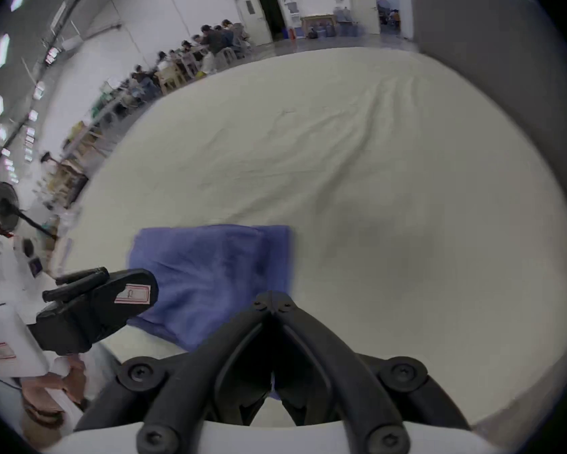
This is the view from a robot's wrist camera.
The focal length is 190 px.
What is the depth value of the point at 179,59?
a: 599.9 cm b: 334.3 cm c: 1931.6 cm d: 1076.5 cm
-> b
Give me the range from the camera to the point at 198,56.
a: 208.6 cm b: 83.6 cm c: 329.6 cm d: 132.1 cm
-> c
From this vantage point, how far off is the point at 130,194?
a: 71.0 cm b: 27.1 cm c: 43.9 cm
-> c
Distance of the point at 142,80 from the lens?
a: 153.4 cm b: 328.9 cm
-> b
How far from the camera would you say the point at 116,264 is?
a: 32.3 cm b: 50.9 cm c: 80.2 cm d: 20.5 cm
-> a
